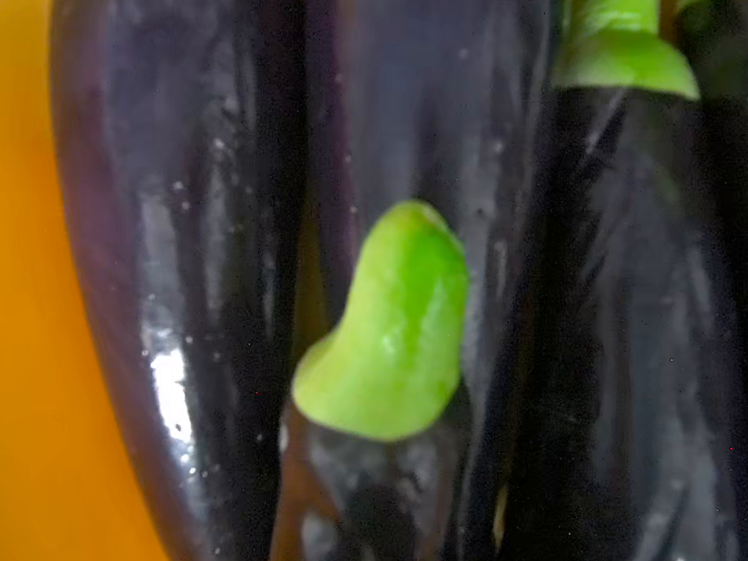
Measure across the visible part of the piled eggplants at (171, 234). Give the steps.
True size ≈ 3.6 cm
Opposite edges: (68, 234), (299, 234)
Size in the image = 299 - 68 = 231 px
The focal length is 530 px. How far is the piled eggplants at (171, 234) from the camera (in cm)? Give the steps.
Distance from the camera = focal length * true size / size in the image = 530 * 3.6 / 231 = 8.3 cm
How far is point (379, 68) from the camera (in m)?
0.07
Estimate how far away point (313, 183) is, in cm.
8.1
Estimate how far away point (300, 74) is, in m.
0.09
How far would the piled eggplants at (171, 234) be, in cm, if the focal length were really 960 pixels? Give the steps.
Distance from the camera = focal length * true size / size in the image = 960 * 3.6 / 231 = 15.0 cm
